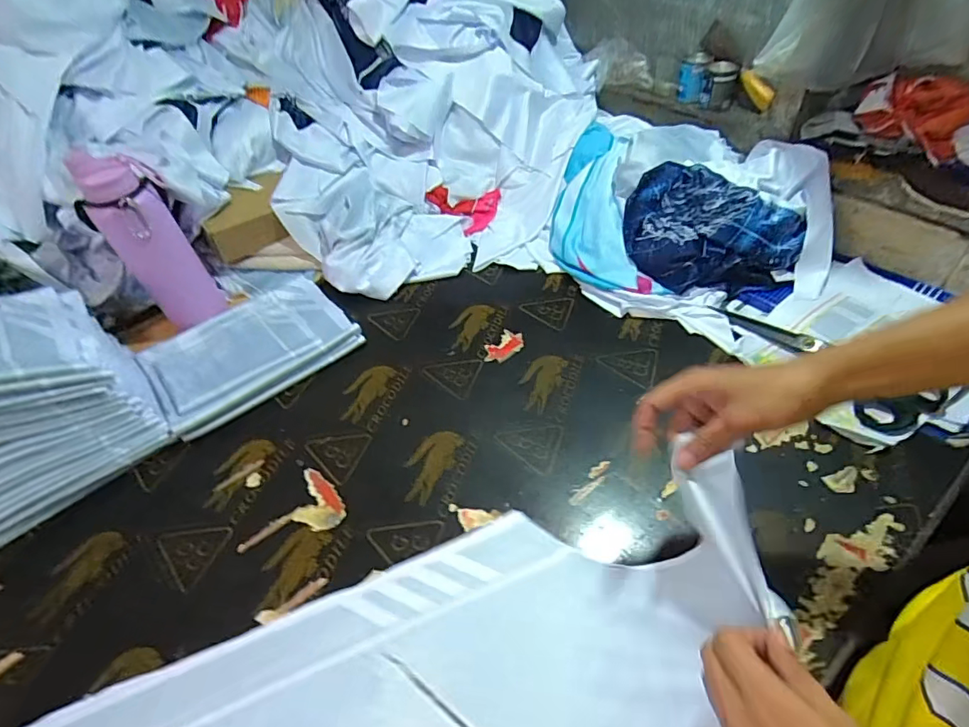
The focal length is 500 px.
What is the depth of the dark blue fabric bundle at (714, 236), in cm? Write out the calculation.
Endpoints: (623, 228), (807, 228)
Actual size: about 28.5 cm
Apparent size = 807 - 623 = 184 px
Depth = focal length * actual size / apparent size = 500 * 28.5 / 184 = 77.4 cm
